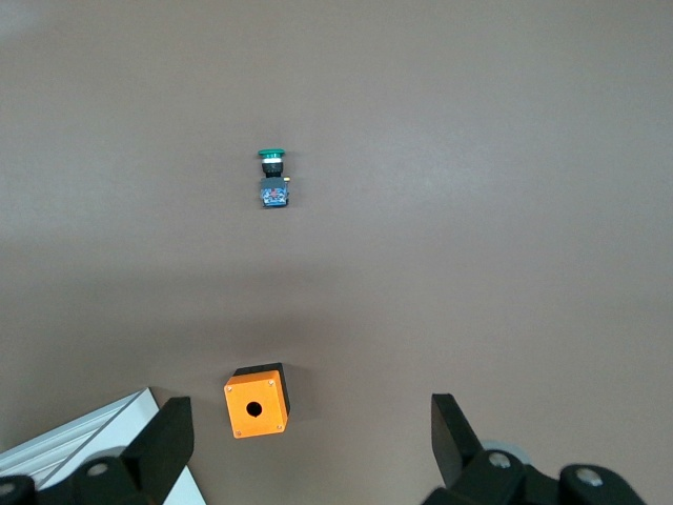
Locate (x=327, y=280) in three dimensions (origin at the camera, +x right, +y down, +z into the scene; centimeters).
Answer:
(-1.7, 3.9, 60.4)

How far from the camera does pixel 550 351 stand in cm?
60.6

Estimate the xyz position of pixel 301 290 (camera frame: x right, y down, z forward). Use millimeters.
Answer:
(-56, 55, 606)

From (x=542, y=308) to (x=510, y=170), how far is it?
0.683 feet

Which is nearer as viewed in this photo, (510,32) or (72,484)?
(72,484)

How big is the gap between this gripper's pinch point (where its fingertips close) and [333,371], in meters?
0.471

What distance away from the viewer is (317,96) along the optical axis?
22.58 inches

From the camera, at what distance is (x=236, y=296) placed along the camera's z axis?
24.02 inches

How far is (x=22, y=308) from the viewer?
621 mm

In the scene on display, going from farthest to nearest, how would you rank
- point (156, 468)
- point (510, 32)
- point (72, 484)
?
1. point (510, 32)
2. point (156, 468)
3. point (72, 484)

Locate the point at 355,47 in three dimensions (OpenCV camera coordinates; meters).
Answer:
(0.024, -0.287, 0.564)

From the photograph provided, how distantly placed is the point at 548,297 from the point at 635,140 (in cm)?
25.1

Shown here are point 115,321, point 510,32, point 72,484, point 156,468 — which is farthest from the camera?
point 115,321

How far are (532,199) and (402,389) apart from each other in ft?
1.118

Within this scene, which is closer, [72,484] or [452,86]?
[72,484]

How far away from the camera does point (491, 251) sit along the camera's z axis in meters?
0.592

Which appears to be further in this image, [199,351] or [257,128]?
[199,351]

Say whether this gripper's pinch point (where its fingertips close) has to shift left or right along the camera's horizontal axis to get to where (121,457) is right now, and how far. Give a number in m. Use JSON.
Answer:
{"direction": "left", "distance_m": 0.051}

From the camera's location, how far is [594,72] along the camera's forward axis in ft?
1.834

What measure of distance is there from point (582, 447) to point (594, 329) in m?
0.188

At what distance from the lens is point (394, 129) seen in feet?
1.890

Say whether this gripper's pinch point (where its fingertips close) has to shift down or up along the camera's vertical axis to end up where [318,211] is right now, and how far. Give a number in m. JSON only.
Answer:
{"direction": "up", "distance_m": 0.121}

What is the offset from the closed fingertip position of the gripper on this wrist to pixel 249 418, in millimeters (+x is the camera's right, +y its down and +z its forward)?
(-113, 169, 401)

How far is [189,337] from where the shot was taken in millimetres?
619

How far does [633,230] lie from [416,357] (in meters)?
0.363

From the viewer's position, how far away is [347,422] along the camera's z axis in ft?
2.062

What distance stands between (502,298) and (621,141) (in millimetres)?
276
